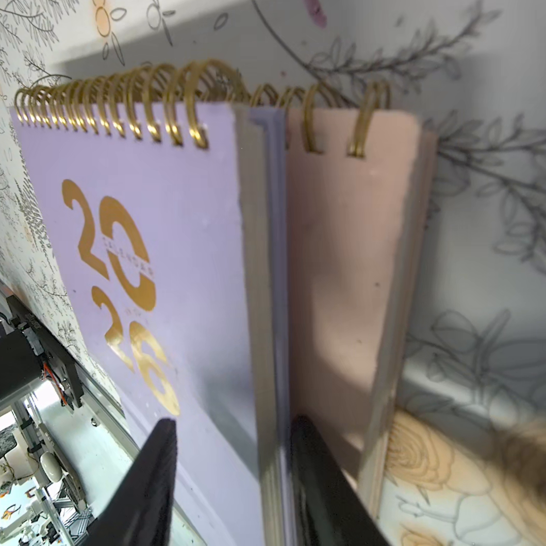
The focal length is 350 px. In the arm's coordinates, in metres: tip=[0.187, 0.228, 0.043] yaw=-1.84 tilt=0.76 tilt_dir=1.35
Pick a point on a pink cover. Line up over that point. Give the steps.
Pink cover: at (345, 275)
Where the gripper would land: (231, 436)
Error right in the image ≈ 0.017 m
Error up in the image ≈ 0.049 m
Image right, in the arm's axes = (cos(yaw), sin(yaw)) = (cos(-1.84), sin(-1.84)) = (-0.266, -0.964)
Image up, in the arm's axes = (-sin(yaw), cos(yaw)) = (0.964, -0.266)
Move = error right × image right + error up × image up = 0.017 × (-0.266, -0.964) + 0.049 × (0.964, -0.266) = (0.043, -0.029) m
Goal = tip + move = (0.187, 0.228) + (0.043, -0.029) = (0.230, 0.199) m
Length of the move = √(0.043² + (-0.029)²) = 0.052 m
Lined up to begin with (within 0.02 m)? 0.052 ≥ 0.02, so no
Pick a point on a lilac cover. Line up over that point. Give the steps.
Lilac cover: at (158, 248)
Where the gripper would land: (231, 436)
Error right in the image ≈ -0.028 m
Error up in the image ≈ 0.044 m
Image right, in the arm's axes = (cos(yaw), sin(yaw)) = (cos(-1.84), sin(-1.84)) = (-0.266, -0.964)
Image up, in the arm's axes = (-sin(yaw), cos(yaw)) = (0.964, -0.266)
Move = error right × image right + error up × image up = -0.028 × (-0.266, -0.964) + 0.044 × (0.964, -0.266) = (0.050, 0.015) m
Goal = tip + move = (0.187, 0.228) + (0.050, 0.015) = (0.237, 0.243) m
Length of the move = √(0.050² + 0.015²) = 0.052 m
Lined up to begin with (within 0.02 m)? 0.052 ≥ 0.02, so no
